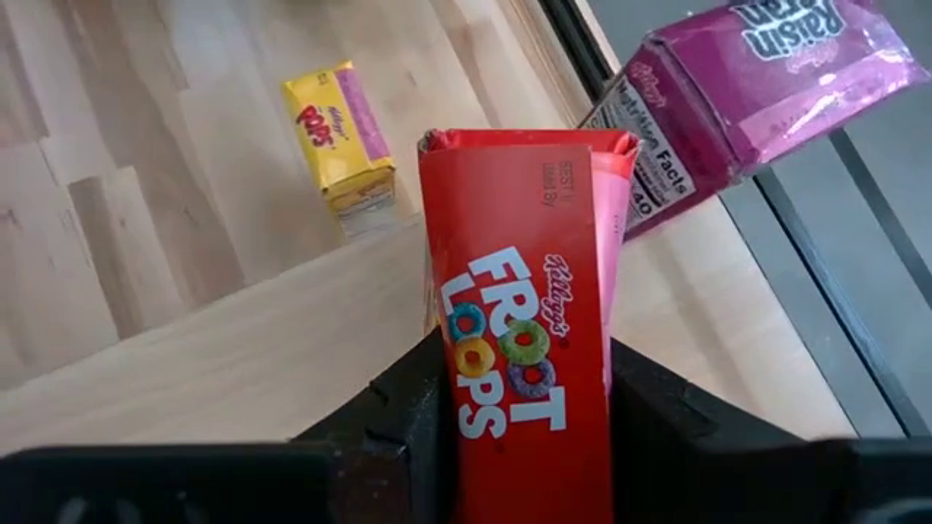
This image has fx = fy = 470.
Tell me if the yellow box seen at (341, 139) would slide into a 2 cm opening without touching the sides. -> nope
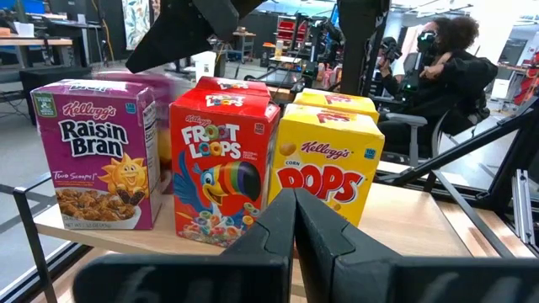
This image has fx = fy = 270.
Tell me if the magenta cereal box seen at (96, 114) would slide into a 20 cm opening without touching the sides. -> yep
